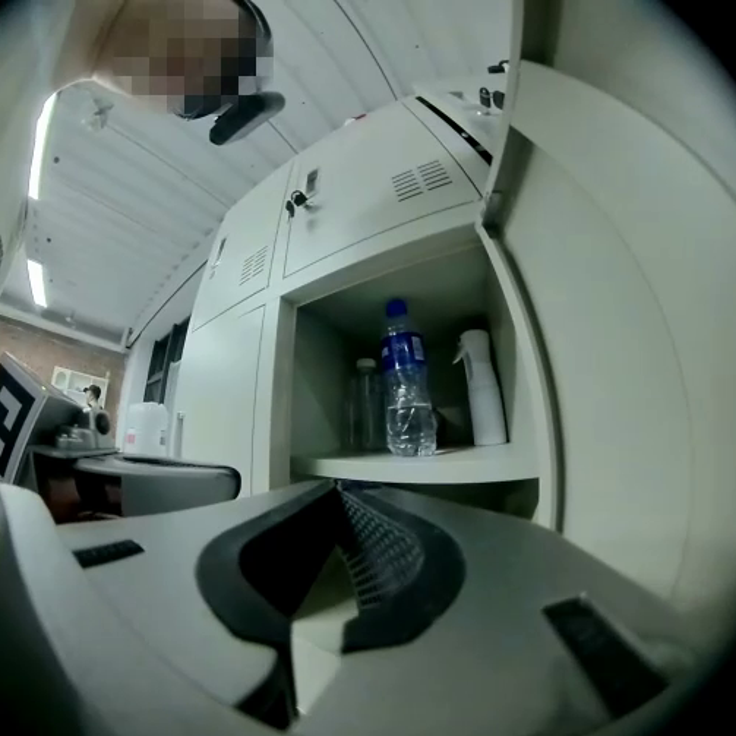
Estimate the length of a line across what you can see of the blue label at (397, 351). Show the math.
Physical size ≈ 5.6 cm
Endpoints: (382, 353), (423, 348)
Size in pixels = sqrt((423 - 382)^2 + (353 - 348)^2) = 41 px
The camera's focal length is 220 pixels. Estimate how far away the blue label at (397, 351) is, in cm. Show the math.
Depth = focal length * physical size / size in pixels = 220 * 5.6 / 41 = 30.0 cm
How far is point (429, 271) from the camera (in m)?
0.266
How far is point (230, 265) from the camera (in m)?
0.404
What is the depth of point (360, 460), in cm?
24.7
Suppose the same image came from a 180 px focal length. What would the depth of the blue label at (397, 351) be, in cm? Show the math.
Depth = focal length * physical size / size in pixels = 180 * 5.6 / 41 = 24.6 cm
